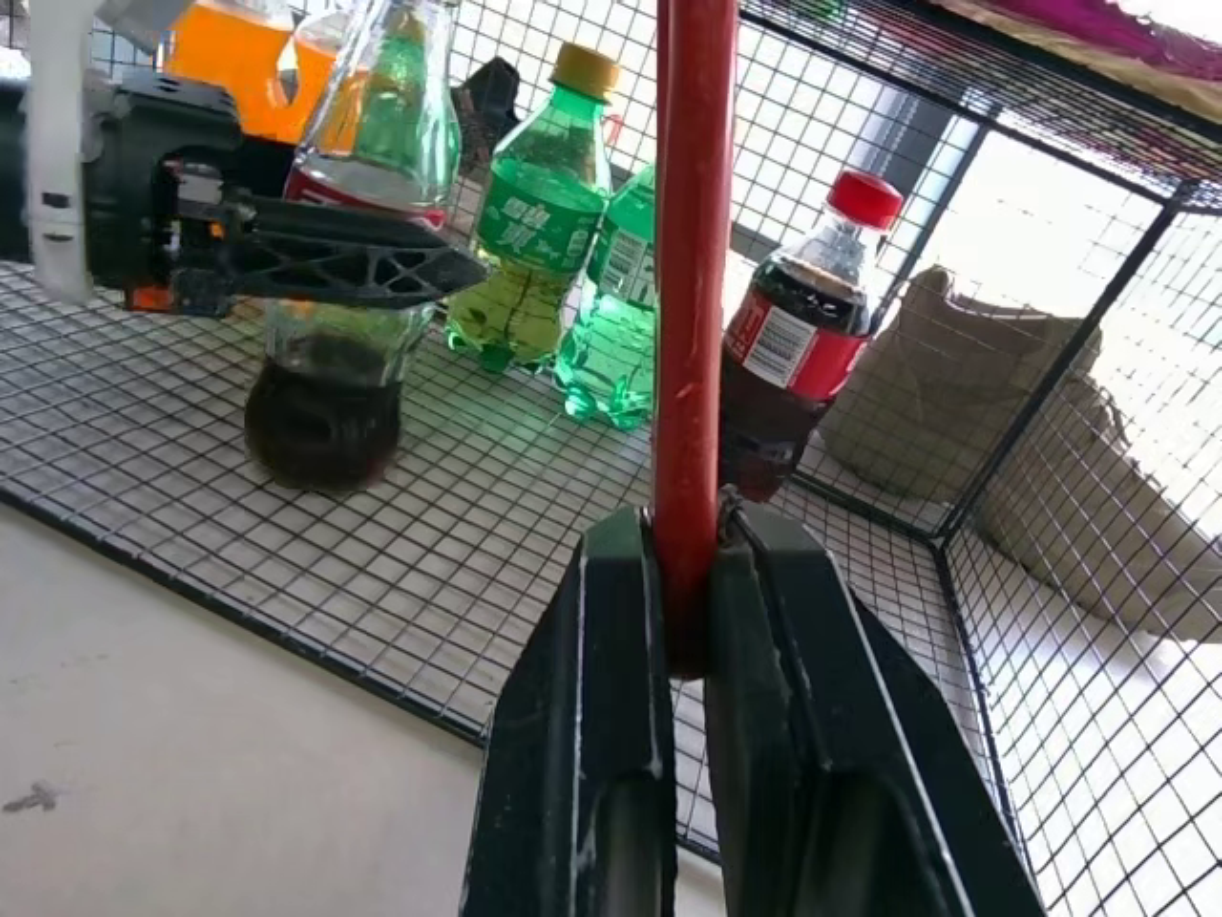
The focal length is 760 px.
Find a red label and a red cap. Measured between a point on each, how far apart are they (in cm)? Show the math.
Red label: at (804, 358), depth ~ 32.9 cm
Red cap: at (860, 195), depth ~ 30.9 cm
Gap in the image plane ~ 6.7 cm
Depth gap = 32.9 - 30.9 = 2.0 cm
Total distance = sqrt(gap in the image plane**2 + depth gap**2) = sqrt(6.7**2 + 2.0**2) = 7.0 cm
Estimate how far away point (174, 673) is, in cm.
19.4
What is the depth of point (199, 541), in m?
0.23
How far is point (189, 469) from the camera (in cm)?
25.6
